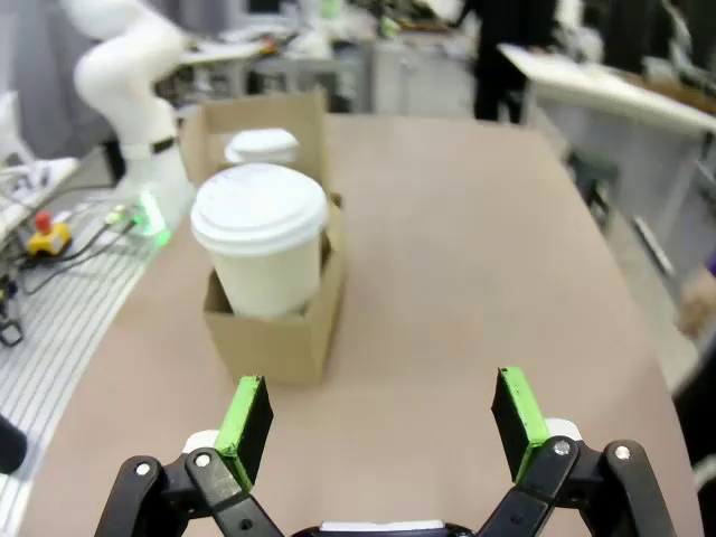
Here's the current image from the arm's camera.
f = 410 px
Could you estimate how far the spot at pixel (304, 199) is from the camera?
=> 24.9 centimeters
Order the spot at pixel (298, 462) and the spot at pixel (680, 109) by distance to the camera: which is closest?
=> The spot at pixel (298, 462)
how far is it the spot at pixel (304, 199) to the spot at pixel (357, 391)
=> 17.7 centimeters
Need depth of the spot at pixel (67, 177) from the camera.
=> 81.3 centimeters
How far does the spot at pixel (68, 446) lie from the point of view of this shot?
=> 28.7 centimeters
